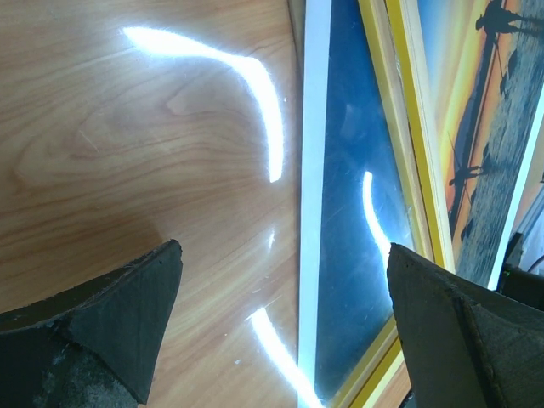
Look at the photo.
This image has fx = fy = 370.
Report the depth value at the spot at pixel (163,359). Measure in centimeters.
The camera is 16.8 cm from the spot at pixel (163,359).
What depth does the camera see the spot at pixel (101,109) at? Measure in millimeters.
Looks like 128 mm.
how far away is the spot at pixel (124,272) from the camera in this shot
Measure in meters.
The camera is 0.108 m from the spot at pixel (124,272).
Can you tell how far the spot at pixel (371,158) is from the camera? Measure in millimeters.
Around 232 mm.
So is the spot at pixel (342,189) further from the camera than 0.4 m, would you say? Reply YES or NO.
NO
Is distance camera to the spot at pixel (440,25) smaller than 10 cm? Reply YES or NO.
NO
